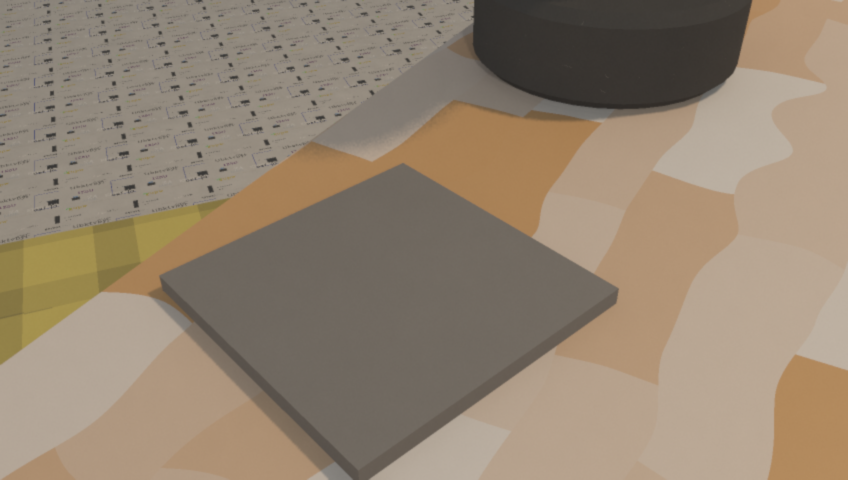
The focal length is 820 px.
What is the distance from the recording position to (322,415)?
17.1cm

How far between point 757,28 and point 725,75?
0.07m

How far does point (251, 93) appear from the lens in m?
2.16

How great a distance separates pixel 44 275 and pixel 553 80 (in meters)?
0.17

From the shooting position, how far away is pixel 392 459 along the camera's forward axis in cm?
16.6

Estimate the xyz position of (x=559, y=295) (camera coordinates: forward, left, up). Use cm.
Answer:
(20.1, -3.3, -1.4)

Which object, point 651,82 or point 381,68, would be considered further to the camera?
point 381,68

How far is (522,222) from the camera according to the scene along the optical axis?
0.770 ft

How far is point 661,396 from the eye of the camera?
18.1 centimetres

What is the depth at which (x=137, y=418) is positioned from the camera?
177mm

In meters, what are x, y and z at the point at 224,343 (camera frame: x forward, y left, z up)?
(0.191, 0.046, -0.024)

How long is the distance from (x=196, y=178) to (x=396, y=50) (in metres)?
0.81

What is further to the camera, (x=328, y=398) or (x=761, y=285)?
(x=761, y=285)

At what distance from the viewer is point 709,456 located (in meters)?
0.17

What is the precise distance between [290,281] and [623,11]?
0.15 metres

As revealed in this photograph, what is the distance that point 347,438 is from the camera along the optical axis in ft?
0.54

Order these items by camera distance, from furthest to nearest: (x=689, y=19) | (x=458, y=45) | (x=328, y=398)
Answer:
(x=458, y=45), (x=689, y=19), (x=328, y=398)
